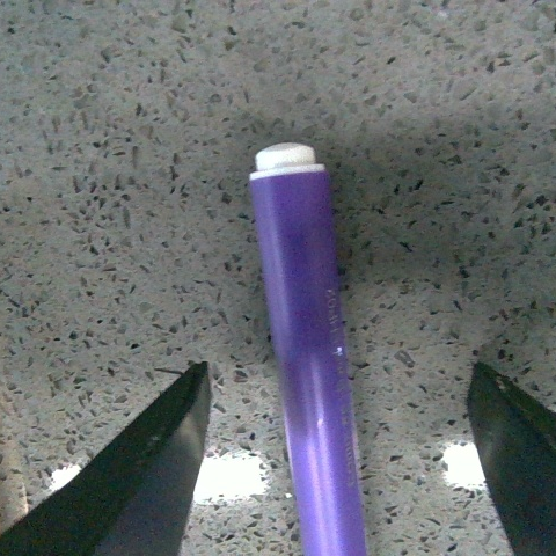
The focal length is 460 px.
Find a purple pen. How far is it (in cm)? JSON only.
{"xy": [290, 185], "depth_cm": 9.0}
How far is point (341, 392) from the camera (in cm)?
9.8
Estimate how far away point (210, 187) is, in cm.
10.3
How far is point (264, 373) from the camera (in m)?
0.110
